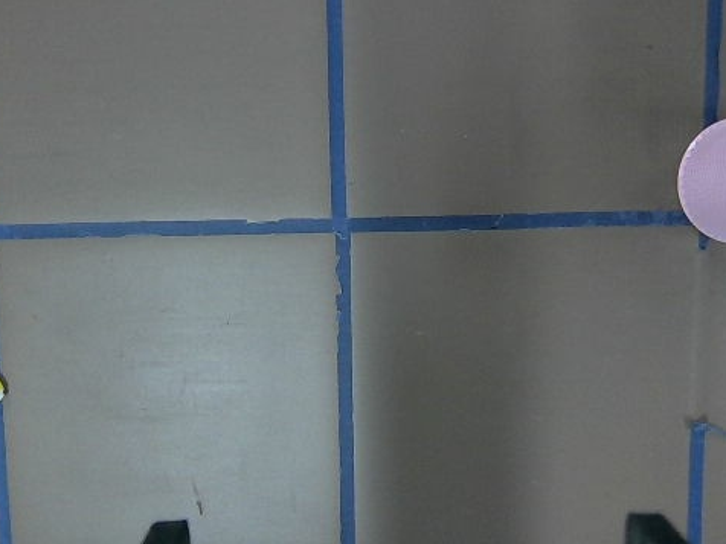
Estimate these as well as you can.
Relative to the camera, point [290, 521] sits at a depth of 49.1cm.
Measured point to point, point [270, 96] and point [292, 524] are 29.3cm apart.
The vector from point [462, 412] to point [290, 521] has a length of 14.3cm.
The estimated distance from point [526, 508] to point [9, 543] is 36.3cm.
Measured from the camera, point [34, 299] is 47.4cm away.
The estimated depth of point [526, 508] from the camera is 49.1cm.
